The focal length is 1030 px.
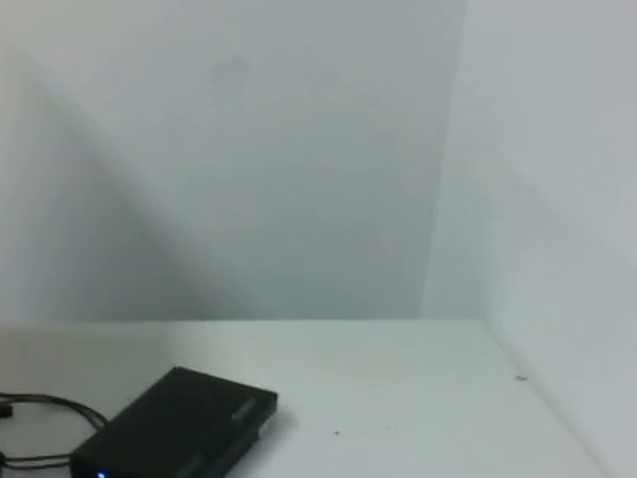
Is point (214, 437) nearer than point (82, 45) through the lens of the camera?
Yes

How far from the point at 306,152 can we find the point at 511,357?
15.20 inches

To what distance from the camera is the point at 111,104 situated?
50.09 inches

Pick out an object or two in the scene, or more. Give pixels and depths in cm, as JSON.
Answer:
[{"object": "black box", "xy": [176, 439], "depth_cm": 88.1}]

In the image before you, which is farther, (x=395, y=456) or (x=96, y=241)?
(x=96, y=241)

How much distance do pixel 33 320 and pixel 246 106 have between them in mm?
407

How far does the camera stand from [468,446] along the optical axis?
992 mm

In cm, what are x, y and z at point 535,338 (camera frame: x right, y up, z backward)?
(23.6, -10.9, -113.2)

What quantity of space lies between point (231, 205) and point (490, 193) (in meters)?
0.34

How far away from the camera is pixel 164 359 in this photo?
111.2 cm

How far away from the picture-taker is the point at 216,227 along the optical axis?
4.534ft

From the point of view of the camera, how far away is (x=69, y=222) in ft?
4.37

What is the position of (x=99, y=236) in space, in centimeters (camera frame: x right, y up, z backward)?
(-28.6, 0.4, -135.0)

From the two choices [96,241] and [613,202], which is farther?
[96,241]

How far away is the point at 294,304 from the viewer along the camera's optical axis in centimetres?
146.2

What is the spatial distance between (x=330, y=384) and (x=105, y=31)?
1.630 ft

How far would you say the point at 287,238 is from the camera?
4.634ft

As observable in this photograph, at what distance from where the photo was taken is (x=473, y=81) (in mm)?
1289
